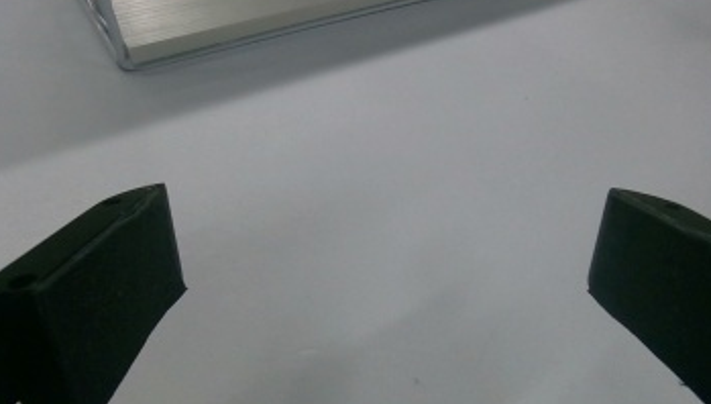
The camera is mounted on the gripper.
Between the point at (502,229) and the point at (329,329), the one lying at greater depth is the point at (502,229).
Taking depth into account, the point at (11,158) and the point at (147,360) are 0.116m apart.
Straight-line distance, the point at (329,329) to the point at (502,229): 0.088m.
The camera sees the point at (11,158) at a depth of 0.186m.
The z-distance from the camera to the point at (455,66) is 0.271m.
